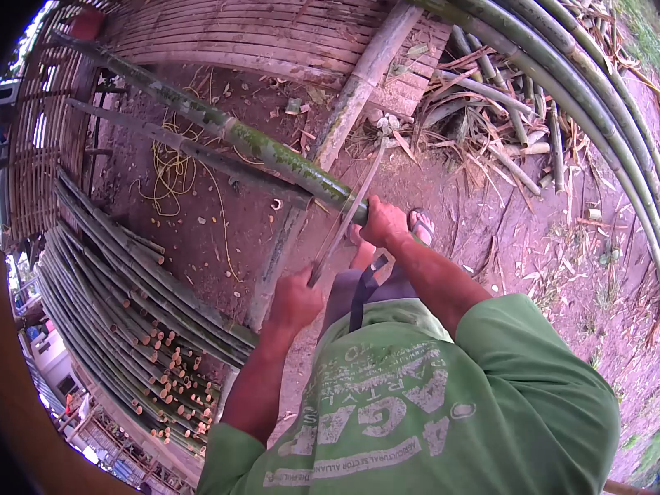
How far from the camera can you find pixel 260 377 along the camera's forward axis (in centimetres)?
33.4

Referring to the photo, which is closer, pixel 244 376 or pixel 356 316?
pixel 244 376

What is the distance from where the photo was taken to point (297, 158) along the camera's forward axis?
0.496m

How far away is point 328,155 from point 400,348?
0.419m

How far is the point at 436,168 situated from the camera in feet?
3.402

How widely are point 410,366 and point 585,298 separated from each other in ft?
5.817

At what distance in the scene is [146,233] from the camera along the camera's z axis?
1538 millimetres

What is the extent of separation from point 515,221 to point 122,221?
269.7cm

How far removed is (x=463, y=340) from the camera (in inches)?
10.13

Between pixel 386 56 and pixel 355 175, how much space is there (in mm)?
731

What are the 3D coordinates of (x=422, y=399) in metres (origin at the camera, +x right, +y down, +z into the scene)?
(0.083, 0.141, 0.192)

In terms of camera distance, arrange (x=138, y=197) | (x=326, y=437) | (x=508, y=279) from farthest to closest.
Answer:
(x=138, y=197) → (x=508, y=279) → (x=326, y=437)

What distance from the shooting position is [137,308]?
1083mm

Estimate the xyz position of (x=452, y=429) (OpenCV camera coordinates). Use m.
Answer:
(0.089, 0.137, 0.138)

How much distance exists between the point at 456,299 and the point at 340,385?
0.189 meters

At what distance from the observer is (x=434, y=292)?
350 mm

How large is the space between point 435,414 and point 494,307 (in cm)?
15.5

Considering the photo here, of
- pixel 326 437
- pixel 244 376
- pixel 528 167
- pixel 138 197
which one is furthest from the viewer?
pixel 138 197

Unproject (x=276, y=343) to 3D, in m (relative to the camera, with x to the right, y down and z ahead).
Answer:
(-0.080, 0.140, 0.351)

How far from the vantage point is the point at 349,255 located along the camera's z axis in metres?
1.240

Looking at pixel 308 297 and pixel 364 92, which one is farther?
pixel 364 92

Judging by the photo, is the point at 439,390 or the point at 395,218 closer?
the point at 439,390

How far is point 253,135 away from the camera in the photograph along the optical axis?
1.564 ft
